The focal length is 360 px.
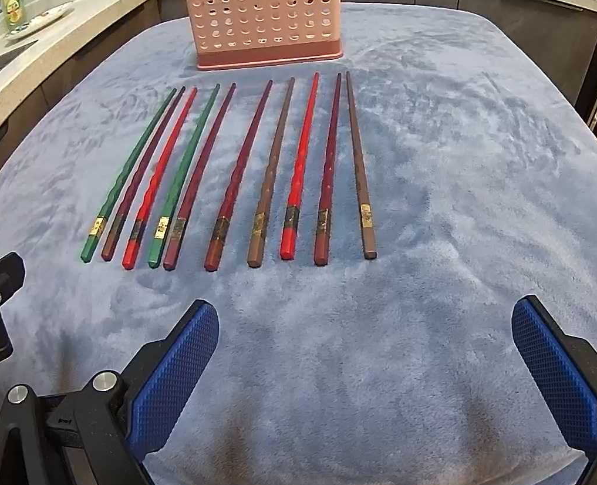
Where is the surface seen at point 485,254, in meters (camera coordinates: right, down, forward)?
(0.114, 0.009, 0.204)

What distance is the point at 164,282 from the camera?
221 millimetres

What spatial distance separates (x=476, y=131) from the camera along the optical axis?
0.28m

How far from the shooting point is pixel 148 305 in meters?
0.21

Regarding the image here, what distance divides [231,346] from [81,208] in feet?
0.63

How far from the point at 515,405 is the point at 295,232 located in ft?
0.54

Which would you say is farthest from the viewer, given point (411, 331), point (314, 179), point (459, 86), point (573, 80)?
point (573, 80)

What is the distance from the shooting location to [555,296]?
6.98 inches

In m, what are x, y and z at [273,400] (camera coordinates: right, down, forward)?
(-0.015, 0.079, 0.170)

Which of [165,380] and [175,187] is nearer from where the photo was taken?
[165,380]

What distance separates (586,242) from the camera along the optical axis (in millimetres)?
196

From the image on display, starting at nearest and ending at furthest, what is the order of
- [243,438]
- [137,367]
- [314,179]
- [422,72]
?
[137,367] → [243,438] → [314,179] → [422,72]

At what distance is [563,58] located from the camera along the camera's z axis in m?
0.80

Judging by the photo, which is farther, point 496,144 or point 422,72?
point 422,72

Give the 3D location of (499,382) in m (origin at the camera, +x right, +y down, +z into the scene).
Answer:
(0.098, 0.075, 0.156)

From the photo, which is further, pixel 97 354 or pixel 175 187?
pixel 175 187

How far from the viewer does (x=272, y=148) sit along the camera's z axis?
28.6 centimetres

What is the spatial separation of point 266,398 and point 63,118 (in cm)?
44.3

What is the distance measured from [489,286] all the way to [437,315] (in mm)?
38

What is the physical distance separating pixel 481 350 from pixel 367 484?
91 mm

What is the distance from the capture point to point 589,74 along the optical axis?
2.691 feet

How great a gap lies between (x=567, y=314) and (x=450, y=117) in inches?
8.17

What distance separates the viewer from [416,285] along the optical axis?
0.20 meters
